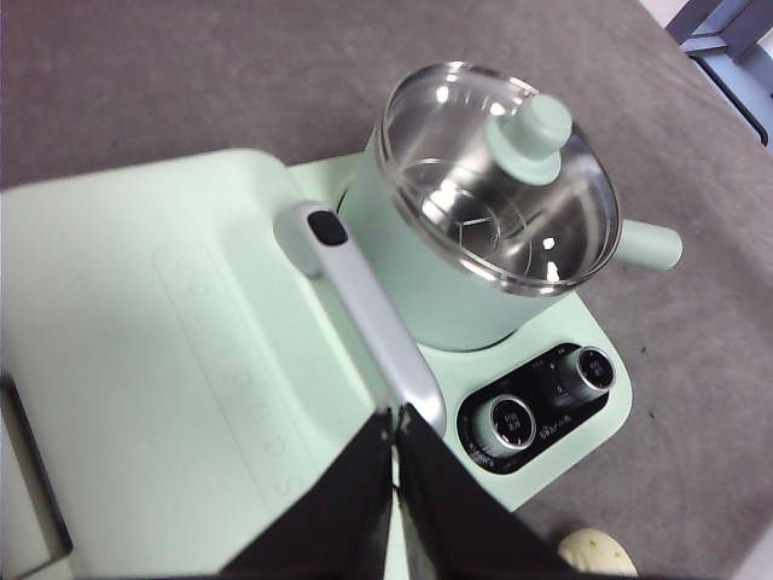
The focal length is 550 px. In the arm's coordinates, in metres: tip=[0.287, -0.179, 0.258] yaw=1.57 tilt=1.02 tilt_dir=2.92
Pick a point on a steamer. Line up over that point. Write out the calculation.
Steamer: pixel (447, 291)
Going straight down, the gripper lands: below the image
Gap right in the image ≈ 0.066 m
Gap up in the image ≈ 0.123 m
Image right, in the arm's axes = (cos(yaw), sin(yaw)) = (cos(1.57), sin(1.57)) = (0.001, 1.000)
Image up, in the arm's axes = (-sin(yaw), cos(yaw)) = (-1.000, 0.001)
Move = gap right × image right + gap up × image up = 0.066 × (0.001, 1.000) + 0.123 × (-1.000, 0.001) = (-0.123, 0.066) m
Target = tip + move = (0.287, -0.179) + (-0.123, 0.066) = (0.164, -0.113) m
Length of the move = √((-0.123)² + 0.066²) = 0.140 m
Already lined up (within 0.02 m)? 0.140 ≥ 0.02, so no
